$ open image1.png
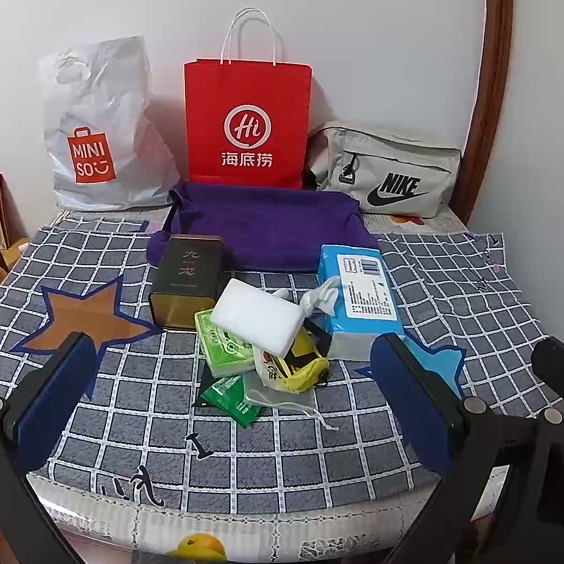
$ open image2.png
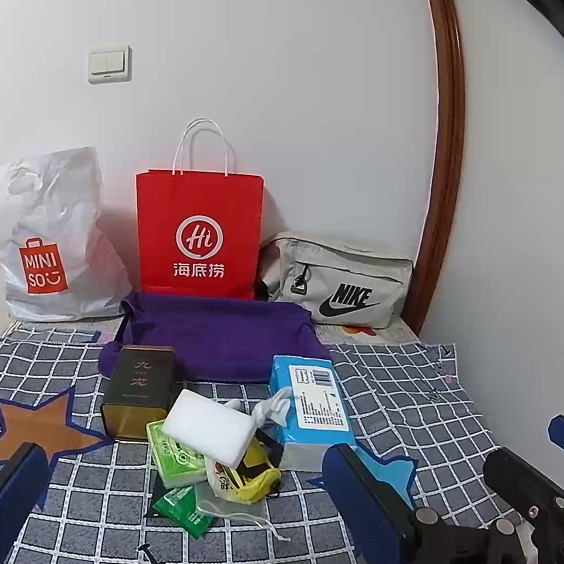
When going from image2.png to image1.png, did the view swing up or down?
down
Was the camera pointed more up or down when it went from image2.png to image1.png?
down
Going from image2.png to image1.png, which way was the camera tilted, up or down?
down
